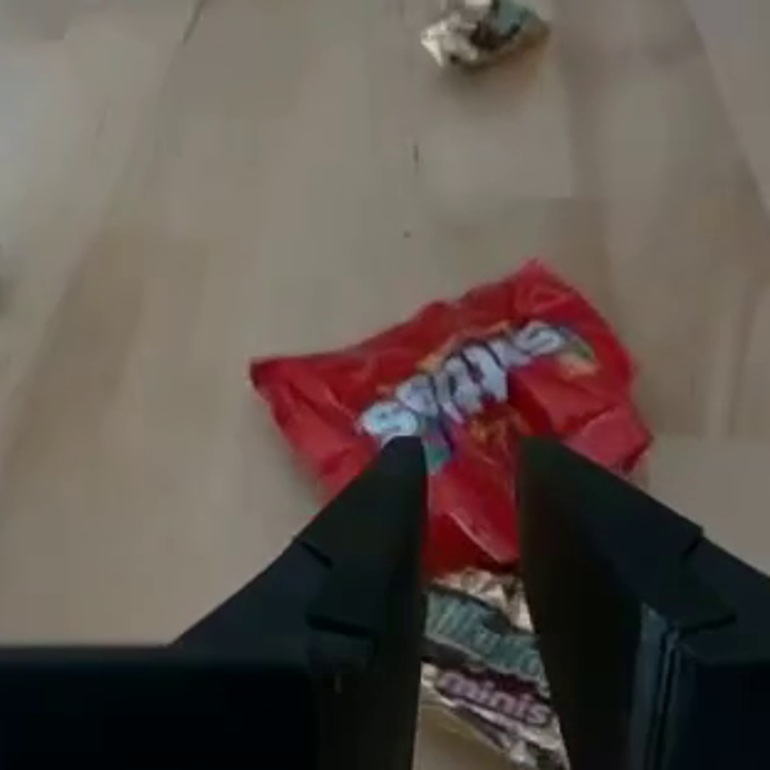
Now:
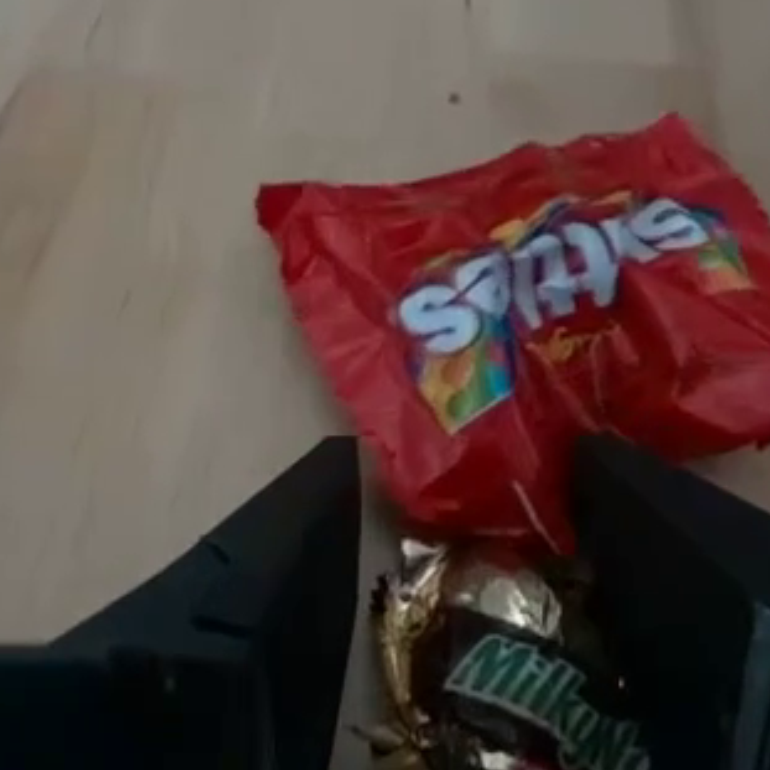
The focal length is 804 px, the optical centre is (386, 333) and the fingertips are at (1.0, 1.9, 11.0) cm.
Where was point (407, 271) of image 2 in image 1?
[363, 396]
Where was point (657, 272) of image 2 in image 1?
[533, 370]
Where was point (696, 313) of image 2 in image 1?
[565, 393]
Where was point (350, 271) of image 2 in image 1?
[321, 405]
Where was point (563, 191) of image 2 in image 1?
[461, 328]
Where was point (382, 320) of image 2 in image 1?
[350, 430]
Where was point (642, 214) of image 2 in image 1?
[521, 333]
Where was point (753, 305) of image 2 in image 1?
[601, 380]
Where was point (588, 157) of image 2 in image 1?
[476, 302]
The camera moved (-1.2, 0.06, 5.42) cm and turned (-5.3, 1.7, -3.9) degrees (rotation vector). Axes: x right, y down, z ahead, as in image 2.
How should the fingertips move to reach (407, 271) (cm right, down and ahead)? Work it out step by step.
Same point in image 1: (363, 396)
Lens distortion: small
Corrected for the turn = (363, 396) rotated by (5.3, -1.7, 3.9) degrees = (338, 319)
Parallax in x = 338 - 407 = -69 px
Pixels from centre = 338 - 386 = -48 px
Depth = (focal length * move right - pixels from centre * move ahead) / parallax = (804 * (-1.2) - (-48) * 5.42) / (-69) = (-964.8 - (-260.16)) / (-69) = -704.64 / (-69) = 10.2 cm
Right of the camera = (x - centre x) * depth / focal length = (407 - 386) * 10.2 / 804 = 0.3 cm
Down from the camera = (y - centre y) * depth / focal length = (271 - 333) * 10.2 / 804 = -0.8 cm
From the fingertips = (right, down, depth) - fingertips = (0.3, -0.8, 10.2) - (1.0, 1.9, 11.0) = (-0.7, -2.7, -0.8) cm
Between the fingers? no
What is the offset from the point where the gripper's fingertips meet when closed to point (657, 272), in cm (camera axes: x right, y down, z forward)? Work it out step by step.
Same point in image 1: (533, 370)
Lens distortion: small
Corrected for the turn = (533, 370) rotated by (5.3, -1.7, 3.9) degrees = (508, 305)
Parallax in x = 508 - 657 = -149 px
Pixels from centre = 508 - 386 = 122 px
Depth = (focal length * move right - pixels from centre * move ahead) / parallax = (804 * (-1.2) - 122 * 5.42) / (-149) = (-964.8 - 661.24) / (-149) = -1626.04 / (-149) = 10.9 cm
Right of the camera = (x - centre x) * depth / focal length = (657 - 386) * 10.9 / 804 = 3.7 cm
Down from the camera = (y - centre y) * depth / focal length = (272 - 333) * 10.9 / 804 = -0.8 cm
From the fingertips = (right, down, depth) - fingertips = (3.7, -0.8, 10.9) - (1.0, 1.9, 11.0) = (2.7, -2.7, -0.1) cm
Between the fingers? no
